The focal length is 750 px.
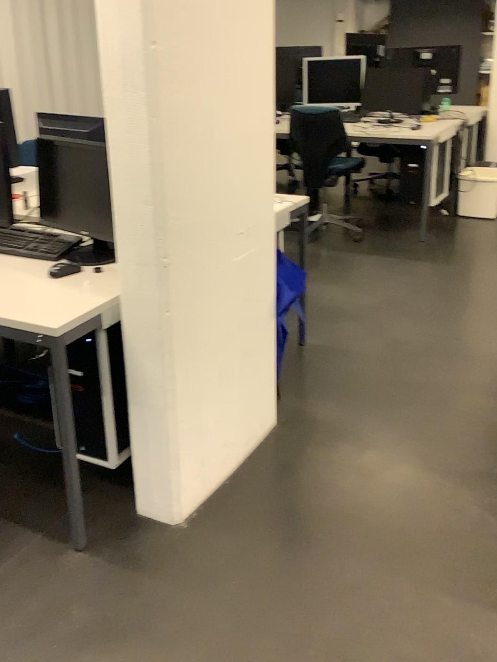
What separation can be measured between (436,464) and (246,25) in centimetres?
161

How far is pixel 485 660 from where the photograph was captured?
1900 millimetres

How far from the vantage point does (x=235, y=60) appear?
7.14ft

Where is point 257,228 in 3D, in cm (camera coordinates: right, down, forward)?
(3, -34, 248)

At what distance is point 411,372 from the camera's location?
11.0 feet

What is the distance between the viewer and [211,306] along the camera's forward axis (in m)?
2.31

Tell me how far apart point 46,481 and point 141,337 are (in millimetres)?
759

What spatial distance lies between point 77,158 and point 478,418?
5.92 ft

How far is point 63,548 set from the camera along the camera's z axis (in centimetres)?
227

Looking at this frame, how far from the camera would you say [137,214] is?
2027mm

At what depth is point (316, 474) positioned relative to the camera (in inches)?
104

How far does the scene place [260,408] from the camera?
2.76 m

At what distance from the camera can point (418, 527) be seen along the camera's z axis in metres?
2.37

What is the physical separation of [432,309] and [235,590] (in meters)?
2.31

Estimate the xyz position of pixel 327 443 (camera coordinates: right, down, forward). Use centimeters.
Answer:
(29, 42, 282)

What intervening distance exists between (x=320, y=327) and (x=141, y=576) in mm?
1937

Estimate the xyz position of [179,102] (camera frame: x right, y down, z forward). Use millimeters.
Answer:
(-184, -613, 1959)

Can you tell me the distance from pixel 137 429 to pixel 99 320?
0.39 meters
